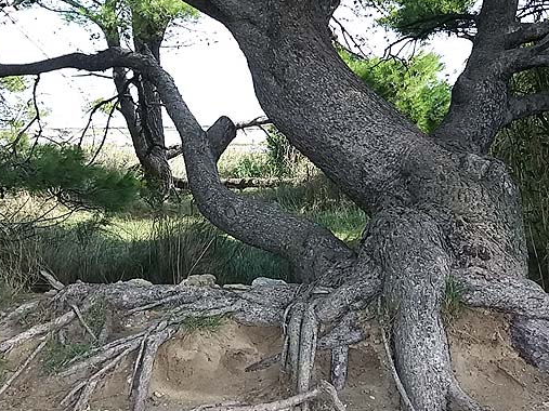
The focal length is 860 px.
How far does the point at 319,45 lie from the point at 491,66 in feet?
2.72

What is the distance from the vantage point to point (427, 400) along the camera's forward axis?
2.73 meters

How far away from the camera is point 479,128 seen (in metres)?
3.77

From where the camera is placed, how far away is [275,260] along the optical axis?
565 centimetres

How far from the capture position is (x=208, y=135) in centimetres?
430

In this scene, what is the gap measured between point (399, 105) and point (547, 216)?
152 cm

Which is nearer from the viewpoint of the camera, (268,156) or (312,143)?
(312,143)

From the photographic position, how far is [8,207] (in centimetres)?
559

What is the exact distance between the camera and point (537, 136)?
4819 millimetres

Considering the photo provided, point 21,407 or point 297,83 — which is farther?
point 297,83

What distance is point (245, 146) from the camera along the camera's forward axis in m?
18.2

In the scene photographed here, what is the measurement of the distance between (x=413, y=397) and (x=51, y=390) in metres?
1.23

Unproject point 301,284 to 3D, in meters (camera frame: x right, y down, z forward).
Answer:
(0.11, 0.32, 3.50)

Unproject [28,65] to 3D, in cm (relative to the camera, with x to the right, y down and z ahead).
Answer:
(-123, -70, 427)

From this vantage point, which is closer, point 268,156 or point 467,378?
point 467,378

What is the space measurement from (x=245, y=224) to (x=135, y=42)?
17.2ft

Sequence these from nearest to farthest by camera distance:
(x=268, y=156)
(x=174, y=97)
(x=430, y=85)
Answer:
(x=174, y=97) < (x=430, y=85) < (x=268, y=156)

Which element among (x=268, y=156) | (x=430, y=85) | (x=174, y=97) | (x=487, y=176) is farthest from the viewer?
(x=268, y=156)

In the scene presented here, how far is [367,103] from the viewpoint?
3538 millimetres

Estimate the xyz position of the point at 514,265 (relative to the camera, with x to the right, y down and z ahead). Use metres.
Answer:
(0.91, 0.23, 3.31)

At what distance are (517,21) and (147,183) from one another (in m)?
2.74

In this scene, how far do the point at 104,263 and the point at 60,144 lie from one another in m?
1.04

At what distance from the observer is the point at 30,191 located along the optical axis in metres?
4.50
